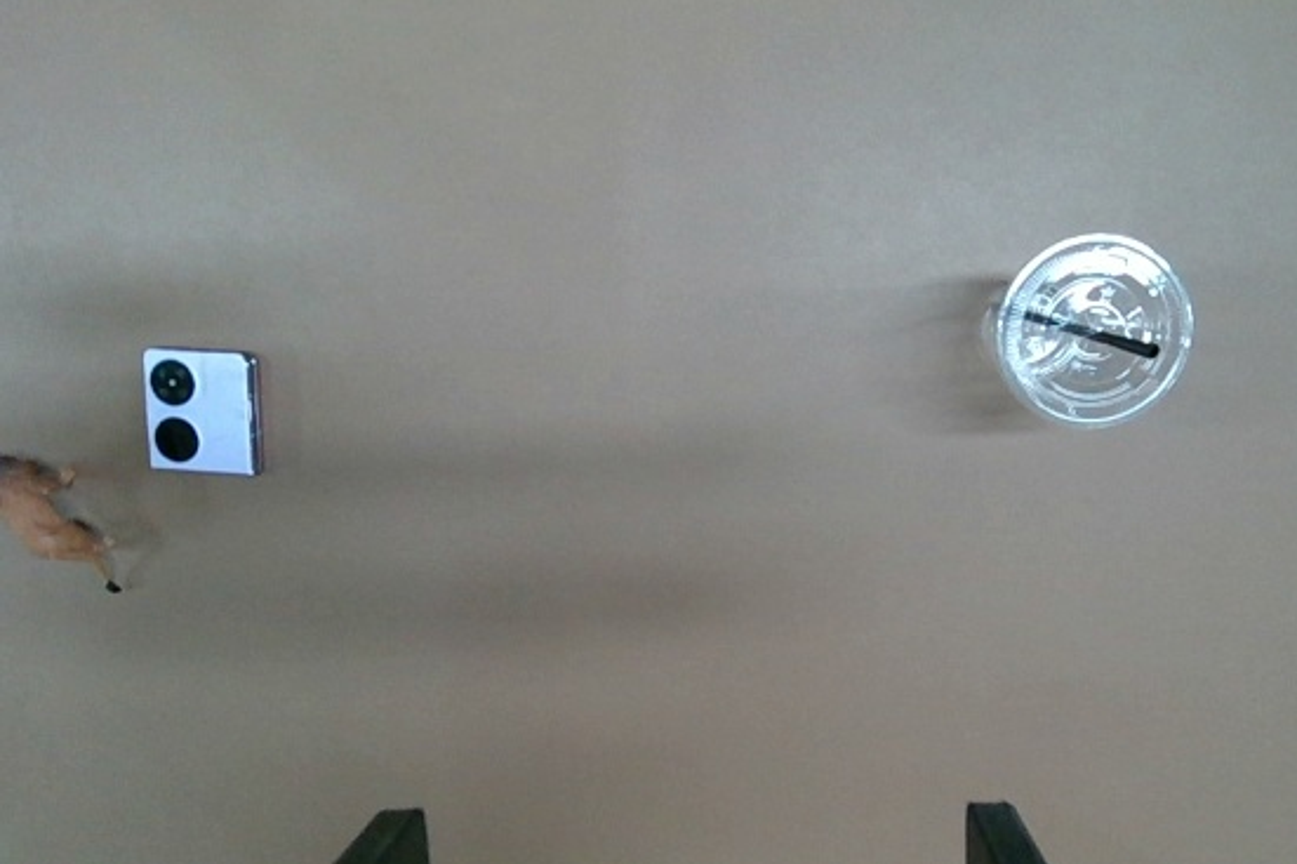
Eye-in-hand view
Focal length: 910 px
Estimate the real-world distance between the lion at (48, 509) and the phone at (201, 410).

~14.0 cm

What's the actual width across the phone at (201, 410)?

~7.8 cm

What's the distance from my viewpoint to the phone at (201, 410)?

~62.1 cm

